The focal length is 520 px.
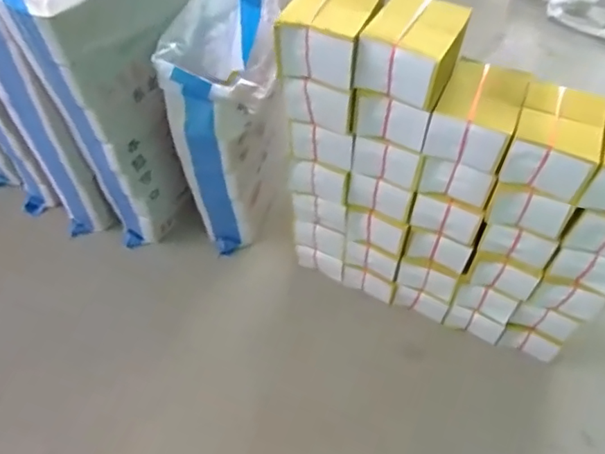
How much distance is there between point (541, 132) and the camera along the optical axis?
3.217 ft

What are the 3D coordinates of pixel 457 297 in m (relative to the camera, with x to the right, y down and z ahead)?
(0.414, 0.189, 1.360)

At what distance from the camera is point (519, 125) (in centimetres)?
99.6

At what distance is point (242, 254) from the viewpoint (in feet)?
5.286

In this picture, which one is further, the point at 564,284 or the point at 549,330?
the point at 549,330

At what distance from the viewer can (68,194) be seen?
160.7cm

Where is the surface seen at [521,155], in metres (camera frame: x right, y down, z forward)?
(0.429, -0.138, 0.998)

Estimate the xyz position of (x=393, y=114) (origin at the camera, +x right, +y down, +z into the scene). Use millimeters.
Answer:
(189, -229, 1070)

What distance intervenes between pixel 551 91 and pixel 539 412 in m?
0.803

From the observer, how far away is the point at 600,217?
39.58 inches

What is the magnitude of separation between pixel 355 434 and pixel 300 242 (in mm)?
549

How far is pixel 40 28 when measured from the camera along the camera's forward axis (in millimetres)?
1084

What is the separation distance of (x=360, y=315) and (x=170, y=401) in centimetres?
60.7

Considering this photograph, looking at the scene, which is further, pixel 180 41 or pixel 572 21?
pixel 572 21

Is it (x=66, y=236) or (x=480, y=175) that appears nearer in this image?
(x=480, y=175)

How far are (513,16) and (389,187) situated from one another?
1.531 m

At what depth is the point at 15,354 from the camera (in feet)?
5.002

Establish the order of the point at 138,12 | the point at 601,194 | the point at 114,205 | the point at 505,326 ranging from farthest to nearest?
the point at 114,205
the point at 505,326
the point at 138,12
the point at 601,194

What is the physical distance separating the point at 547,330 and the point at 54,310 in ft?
4.641

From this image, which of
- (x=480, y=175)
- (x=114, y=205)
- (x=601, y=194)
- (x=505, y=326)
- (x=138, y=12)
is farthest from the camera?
(x=114, y=205)

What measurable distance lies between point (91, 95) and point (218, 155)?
31.7 cm

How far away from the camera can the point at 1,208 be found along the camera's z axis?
1.715 m

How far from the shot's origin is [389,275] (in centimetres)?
141.3
